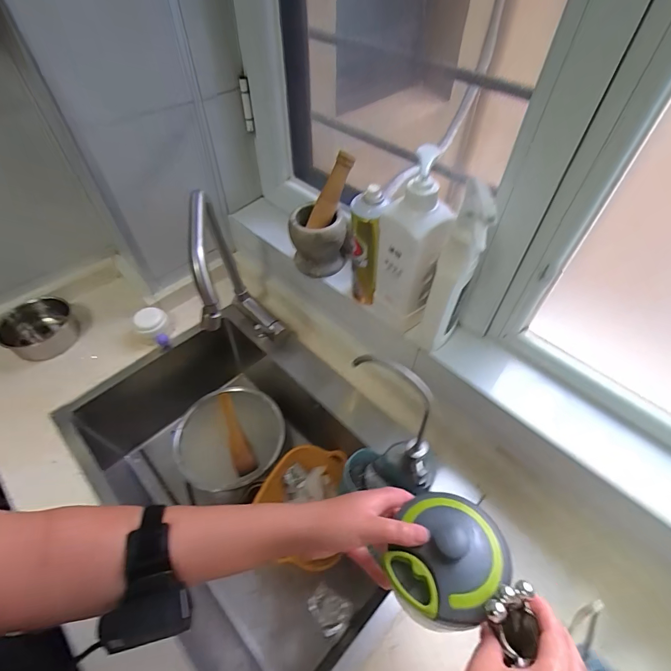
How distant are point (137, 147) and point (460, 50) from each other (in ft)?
3.84

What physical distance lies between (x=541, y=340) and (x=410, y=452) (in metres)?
0.27

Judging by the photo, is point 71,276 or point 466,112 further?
point 466,112

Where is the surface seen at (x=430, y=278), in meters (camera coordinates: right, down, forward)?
(0.143, -0.086, 0.559)

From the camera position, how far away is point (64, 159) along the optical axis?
67.9 centimetres

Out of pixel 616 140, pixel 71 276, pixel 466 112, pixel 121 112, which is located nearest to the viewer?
pixel 616 140

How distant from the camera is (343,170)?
2.067 ft

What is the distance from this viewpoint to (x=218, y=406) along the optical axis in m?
0.85

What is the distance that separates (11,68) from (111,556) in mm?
701

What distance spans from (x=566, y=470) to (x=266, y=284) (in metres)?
0.68

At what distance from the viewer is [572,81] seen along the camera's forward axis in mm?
355

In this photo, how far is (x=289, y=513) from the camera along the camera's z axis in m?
0.38

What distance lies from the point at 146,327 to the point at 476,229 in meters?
0.66

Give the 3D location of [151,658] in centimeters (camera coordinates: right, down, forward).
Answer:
(-22.8, 40.1, 46.3)

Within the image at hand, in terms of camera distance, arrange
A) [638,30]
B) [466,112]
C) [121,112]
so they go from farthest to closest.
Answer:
1. [466,112]
2. [121,112]
3. [638,30]

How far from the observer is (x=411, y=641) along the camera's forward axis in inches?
19.24

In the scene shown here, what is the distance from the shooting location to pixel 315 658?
2.080 feet

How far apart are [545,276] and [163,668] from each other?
69.7cm

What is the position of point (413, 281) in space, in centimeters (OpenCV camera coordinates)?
(11.5, -8.0, 55.3)

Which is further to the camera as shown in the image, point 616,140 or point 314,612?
point 314,612

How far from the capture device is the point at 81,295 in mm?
958

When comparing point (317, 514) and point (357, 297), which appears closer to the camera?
point (317, 514)

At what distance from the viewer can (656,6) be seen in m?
0.30
